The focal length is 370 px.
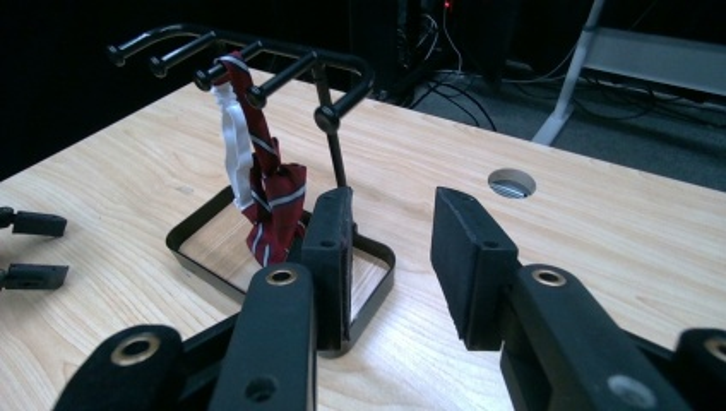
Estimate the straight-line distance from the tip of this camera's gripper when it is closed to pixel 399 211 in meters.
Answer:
0.273

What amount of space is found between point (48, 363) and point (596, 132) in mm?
1842

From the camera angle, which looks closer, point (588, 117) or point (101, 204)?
point (101, 204)

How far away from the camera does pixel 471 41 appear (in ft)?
5.734

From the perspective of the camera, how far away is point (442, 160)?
1.440 ft

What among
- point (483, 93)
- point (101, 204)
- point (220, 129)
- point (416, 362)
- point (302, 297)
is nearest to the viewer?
point (302, 297)

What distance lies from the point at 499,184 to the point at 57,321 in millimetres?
449

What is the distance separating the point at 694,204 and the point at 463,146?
9.22 inches

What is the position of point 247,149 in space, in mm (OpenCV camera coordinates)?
(-82, -39, 265)

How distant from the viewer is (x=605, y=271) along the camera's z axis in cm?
31.6

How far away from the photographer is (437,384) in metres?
0.261

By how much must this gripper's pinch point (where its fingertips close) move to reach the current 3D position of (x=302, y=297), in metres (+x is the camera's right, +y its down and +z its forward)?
(-0.019, 0.010, -0.047)

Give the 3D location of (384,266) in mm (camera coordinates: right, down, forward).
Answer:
(19, 53, 325)

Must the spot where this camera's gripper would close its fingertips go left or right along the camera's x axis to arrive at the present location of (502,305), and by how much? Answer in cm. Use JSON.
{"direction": "right", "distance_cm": 2.0}

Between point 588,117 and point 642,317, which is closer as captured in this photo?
point 642,317

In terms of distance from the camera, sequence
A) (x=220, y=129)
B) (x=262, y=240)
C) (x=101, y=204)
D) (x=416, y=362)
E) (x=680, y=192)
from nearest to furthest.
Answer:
(x=416, y=362), (x=262, y=240), (x=680, y=192), (x=101, y=204), (x=220, y=129)

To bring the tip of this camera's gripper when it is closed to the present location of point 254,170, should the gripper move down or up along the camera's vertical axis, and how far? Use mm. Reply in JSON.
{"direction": "up", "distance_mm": 34}

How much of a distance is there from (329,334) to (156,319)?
11.68 inches

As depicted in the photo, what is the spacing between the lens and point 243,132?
258 millimetres

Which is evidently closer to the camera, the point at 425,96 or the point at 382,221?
the point at 382,221

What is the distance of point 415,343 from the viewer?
0.283 metres

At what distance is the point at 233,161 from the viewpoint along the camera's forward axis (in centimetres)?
28.4

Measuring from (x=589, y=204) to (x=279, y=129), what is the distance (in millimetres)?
385

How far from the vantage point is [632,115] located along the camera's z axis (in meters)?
1.648

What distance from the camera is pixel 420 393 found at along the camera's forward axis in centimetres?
25.8

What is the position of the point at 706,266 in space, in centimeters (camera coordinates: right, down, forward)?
(29.0, 5.2, 31.2)

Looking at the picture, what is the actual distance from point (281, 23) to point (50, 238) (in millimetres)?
1293
